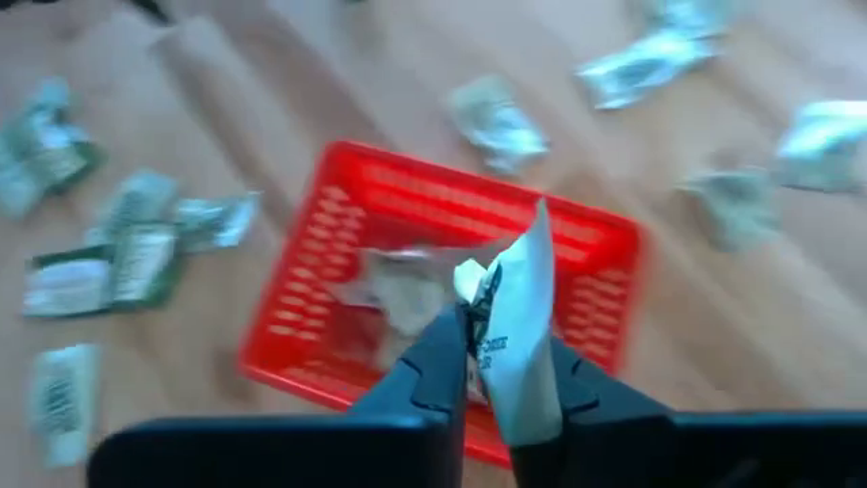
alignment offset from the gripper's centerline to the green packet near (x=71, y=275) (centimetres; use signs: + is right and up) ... (-22.6, -5.0)
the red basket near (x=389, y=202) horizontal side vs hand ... left
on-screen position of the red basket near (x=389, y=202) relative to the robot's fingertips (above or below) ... above
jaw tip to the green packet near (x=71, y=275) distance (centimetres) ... 26.7
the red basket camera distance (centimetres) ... 24.4
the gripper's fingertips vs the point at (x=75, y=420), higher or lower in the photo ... higher
